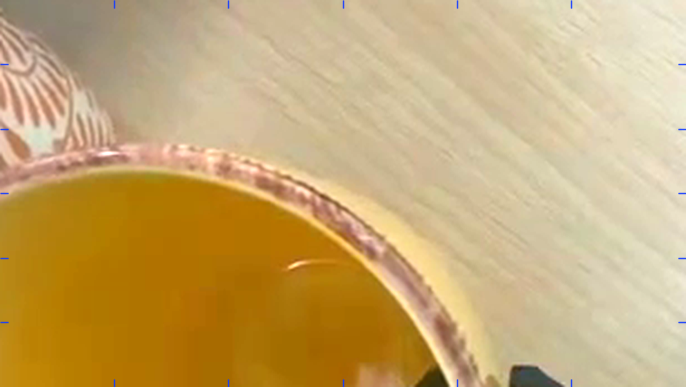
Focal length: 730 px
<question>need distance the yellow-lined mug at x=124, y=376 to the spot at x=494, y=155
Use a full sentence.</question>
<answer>Going straight from the yellow-lined mug at x=124, y=376 to the spot at x=494, y=155 covers 4.2 inches.</answer>
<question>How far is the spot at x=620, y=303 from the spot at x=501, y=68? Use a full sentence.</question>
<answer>As the crow flies, the spot at x=620, y=303 to the spot at x=501, y=68 is 2.7 inches.</answer>
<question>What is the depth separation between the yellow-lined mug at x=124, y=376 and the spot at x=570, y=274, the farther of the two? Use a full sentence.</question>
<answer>The depth offset of the spot at x=570, y=274 relative to the yellow-lined mug at x=124, y=376 is 1.5 inches.</answer>
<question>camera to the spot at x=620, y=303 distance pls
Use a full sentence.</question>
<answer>From the lens, the spot at x=620, y=303 is about 7.0 inches away.</answer>
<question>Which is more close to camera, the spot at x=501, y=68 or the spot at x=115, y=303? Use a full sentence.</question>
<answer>Comparing the spot at x=501, y=68 and the spot at x=115, y=303, the smaller distance from the camera belongs to the spot at x=115, y=303.</answer>
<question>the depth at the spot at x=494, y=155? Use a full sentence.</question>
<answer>Along the camera's viewing axis, the spot at x=494, y=155 is 7.5 inches out.</answer>
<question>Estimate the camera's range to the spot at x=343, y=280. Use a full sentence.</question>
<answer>From where the picture was taken, the spot at x=343, y=280 is about 6.5 inches away.</answer>
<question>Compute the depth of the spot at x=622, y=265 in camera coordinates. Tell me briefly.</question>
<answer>The spot at x=622, y=265 is at a depth of 7.1 inches.</answer>
